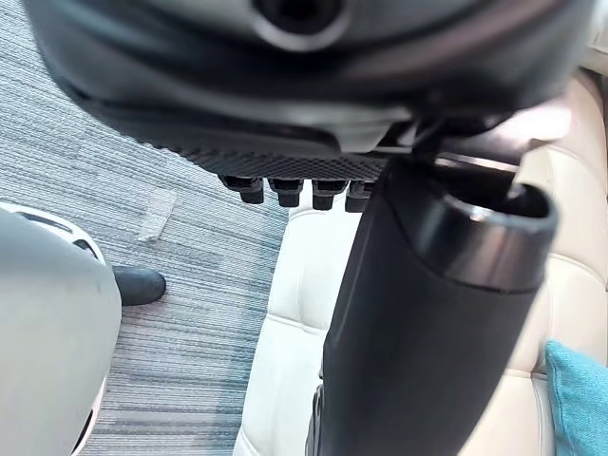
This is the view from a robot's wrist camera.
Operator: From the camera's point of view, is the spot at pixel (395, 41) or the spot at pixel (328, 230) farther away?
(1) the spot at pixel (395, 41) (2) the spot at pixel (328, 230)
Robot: (2) the spot at pixel (328, 230)
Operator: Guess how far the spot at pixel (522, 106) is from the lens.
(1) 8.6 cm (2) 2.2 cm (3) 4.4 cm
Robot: (3) 4.4 cm
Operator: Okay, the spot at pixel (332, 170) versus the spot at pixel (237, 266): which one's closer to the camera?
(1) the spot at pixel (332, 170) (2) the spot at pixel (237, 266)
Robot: (1) the spot at pixel (332, 170)
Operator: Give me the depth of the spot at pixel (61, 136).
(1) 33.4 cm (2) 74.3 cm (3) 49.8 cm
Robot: (3) 49.8 cm
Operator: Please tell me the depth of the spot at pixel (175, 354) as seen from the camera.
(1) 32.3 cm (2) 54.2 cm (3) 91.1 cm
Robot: (2) 54.2 cm
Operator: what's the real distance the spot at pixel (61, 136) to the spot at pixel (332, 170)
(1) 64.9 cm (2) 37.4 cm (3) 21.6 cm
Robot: (1) 64.9 cm
